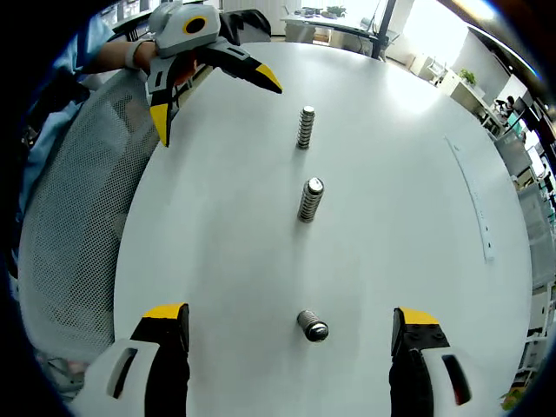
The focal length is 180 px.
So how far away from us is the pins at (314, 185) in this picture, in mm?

Around 135 millimeters.

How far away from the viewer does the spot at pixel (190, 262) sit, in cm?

That's 16.6 centimeters.

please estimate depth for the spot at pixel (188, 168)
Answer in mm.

Its depth is about 205 millimeters.

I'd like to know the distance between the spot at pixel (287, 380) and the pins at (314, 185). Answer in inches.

Around 7.1 inches, point to point.

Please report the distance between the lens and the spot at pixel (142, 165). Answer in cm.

23.0 centimeters, roughly.

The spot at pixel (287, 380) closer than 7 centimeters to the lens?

no

